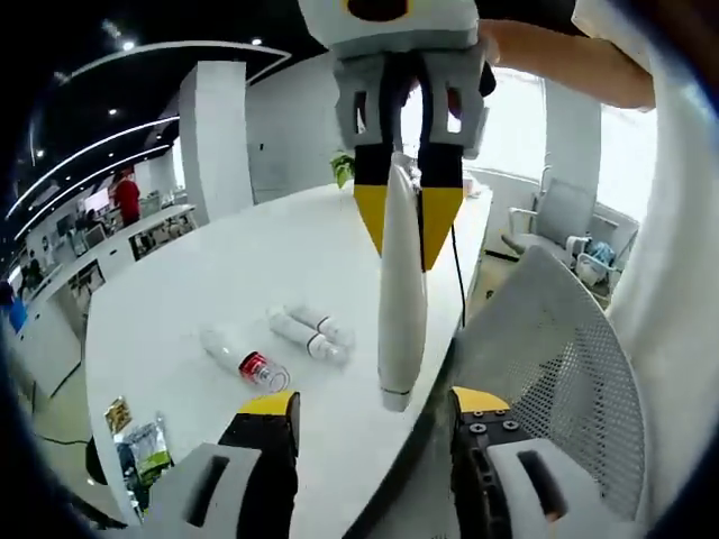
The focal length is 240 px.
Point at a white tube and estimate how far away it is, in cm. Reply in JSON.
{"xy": [401, 290], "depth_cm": 12.1}
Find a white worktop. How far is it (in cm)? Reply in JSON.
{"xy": [225, 281], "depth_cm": 47.5}
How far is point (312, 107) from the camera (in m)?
2.353
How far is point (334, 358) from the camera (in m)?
0.286
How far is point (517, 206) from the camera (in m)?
1.913
